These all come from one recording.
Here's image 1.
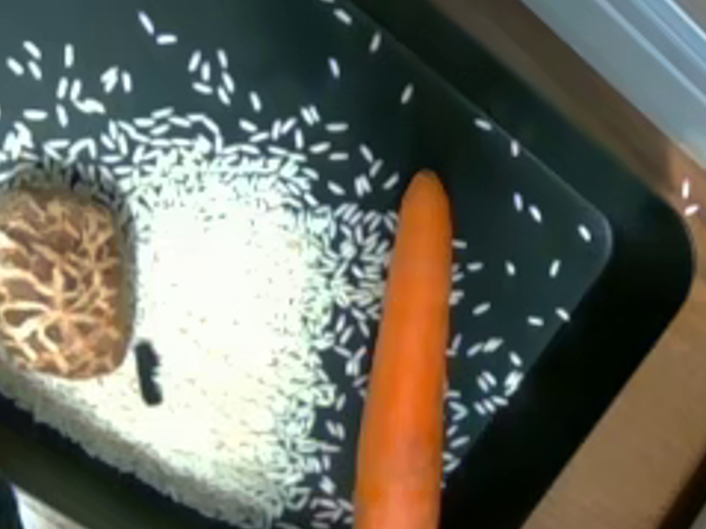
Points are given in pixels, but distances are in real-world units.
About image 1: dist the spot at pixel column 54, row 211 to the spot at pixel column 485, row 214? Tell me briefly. roughly 14.7 cm
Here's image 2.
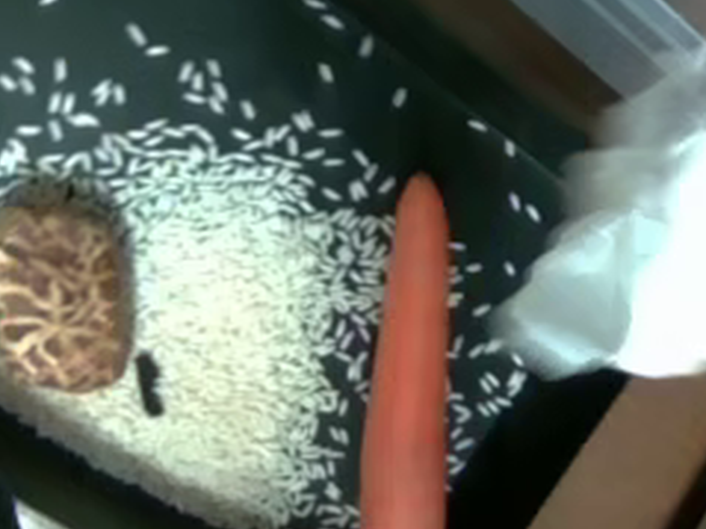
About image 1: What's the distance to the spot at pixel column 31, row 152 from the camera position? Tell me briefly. 30.4 cm from the camera.
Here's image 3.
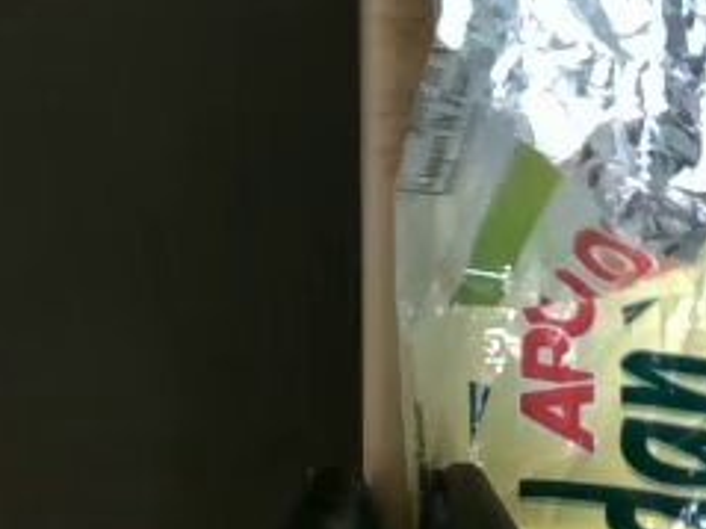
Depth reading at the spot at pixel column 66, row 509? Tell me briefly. 12.3 cm, roughly.
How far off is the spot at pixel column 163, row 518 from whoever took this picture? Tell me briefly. Roughly 12.3 cm.
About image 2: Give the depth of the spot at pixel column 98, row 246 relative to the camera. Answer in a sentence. The spot at pixel column 98, row 246 sits about 29.8 cm away.
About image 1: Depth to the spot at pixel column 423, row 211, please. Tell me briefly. Approximately 31.7 cm.
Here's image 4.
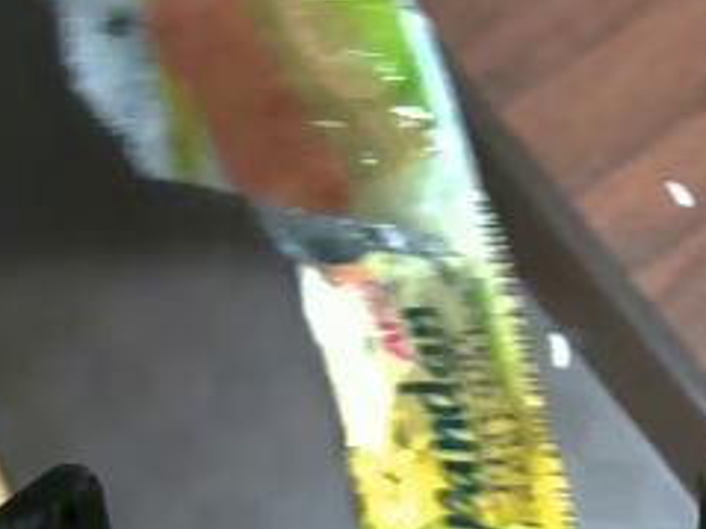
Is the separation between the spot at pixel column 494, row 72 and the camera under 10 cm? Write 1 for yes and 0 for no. 0
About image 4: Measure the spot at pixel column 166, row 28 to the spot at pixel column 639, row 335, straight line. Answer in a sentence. It comes to 11.8 cm.
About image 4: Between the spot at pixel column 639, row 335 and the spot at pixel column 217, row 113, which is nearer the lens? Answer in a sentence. The nearer one is the spot at pixel column 217, row 113.
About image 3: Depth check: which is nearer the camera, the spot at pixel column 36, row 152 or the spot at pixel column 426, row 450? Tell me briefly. The spot at pixel column 426, row 450, I think.
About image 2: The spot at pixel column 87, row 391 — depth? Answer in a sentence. I'd estimate 30.8 cm.
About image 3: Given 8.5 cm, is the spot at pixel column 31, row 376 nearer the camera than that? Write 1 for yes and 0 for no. 0
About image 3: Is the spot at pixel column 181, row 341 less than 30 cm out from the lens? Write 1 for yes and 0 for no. 1
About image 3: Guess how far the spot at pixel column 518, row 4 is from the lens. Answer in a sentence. The spot at pixel column 518, row 4 sits about 10.9 cm away.
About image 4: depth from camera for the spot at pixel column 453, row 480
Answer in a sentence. The depth is 17.1 cm.
